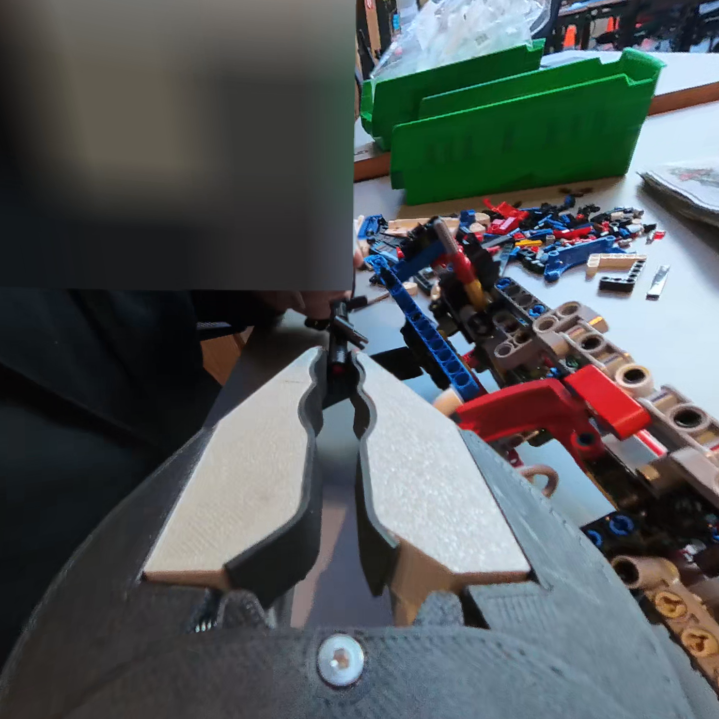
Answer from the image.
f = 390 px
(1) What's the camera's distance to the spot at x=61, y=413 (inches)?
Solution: 8.2in
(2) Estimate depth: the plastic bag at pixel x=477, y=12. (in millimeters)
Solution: 683mm
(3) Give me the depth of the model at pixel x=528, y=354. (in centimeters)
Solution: 15.4cm
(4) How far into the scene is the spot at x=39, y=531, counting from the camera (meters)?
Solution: 0.176m
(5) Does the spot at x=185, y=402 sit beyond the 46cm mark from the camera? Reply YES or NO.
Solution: NO
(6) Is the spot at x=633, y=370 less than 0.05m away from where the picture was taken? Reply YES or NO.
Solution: NO
